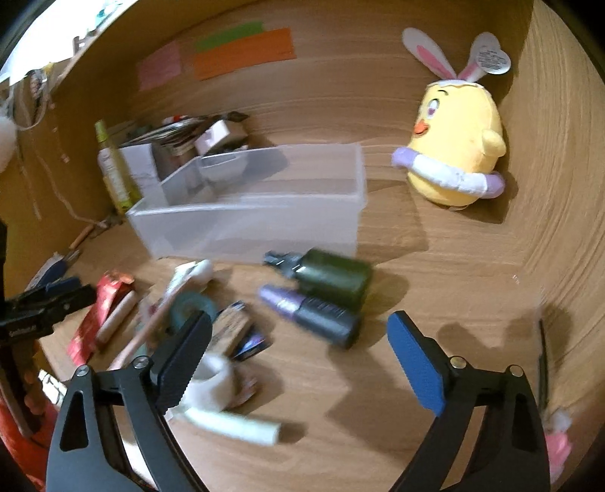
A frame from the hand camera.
check: width of the purple-capped bottle near (x=314, y=314) < 10 mm? Reply YES or NO.
Answer: NO
Which would the camera see as farther away: the white tape roll near (x=216, y=375) or the yellow chick plush near (x=458, y=144)? Reply in plain English.
Answer: The yellow chick plush.
Along the viewing direction, how far away is the dark green bottle near (x=333, y=276)? Reply in plain English.
Answer: The depth is 171 mm.
If you measured straight from the yellow chick plush near (x=458, y=144) to the dark green bottle near (x=333, y=276) with a ruler, what would you get? Reply in plain English.
Answer: Around 203 mm, point to point.
